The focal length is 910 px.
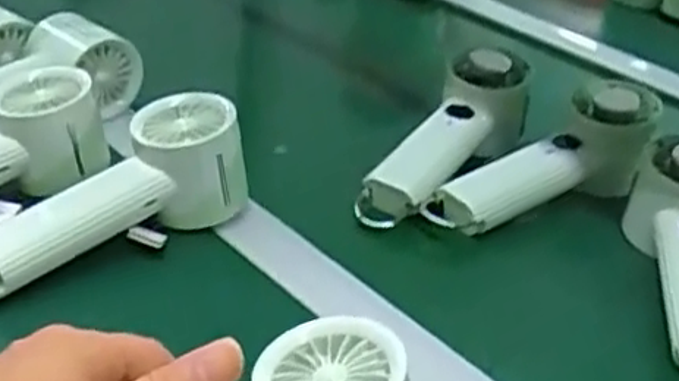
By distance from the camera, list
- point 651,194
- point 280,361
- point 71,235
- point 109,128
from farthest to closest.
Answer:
point 109,128 > point 651,194 > point 71,235 > point 280,361

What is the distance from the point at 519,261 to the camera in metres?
0.611

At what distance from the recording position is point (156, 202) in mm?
531

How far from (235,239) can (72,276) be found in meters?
0.100

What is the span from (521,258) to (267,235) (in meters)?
0.174

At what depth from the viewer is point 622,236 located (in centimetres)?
59.3

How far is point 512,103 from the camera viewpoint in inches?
25.96

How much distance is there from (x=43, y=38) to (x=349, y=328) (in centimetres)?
37.9

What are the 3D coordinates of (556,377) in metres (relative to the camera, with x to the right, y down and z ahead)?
(0.124, 0.107, 0.528)

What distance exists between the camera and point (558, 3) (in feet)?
3.730

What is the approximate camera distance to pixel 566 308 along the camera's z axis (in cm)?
55.9

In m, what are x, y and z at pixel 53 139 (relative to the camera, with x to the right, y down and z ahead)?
(-0.170, -0.030, 0.539)

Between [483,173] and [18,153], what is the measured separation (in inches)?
11.70

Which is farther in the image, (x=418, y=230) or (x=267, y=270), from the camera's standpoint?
(x=418, y=230)

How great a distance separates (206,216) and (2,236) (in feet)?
0.385

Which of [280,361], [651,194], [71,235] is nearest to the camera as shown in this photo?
[280,361]

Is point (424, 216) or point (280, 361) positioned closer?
point (280, 361)

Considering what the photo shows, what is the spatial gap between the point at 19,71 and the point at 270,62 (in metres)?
0.491

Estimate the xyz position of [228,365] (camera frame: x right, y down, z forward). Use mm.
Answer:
(-41, 64, 332)

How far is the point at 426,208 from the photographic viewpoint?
0.584m

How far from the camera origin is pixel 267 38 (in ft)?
3.429

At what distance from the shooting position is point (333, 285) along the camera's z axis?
52.9cm
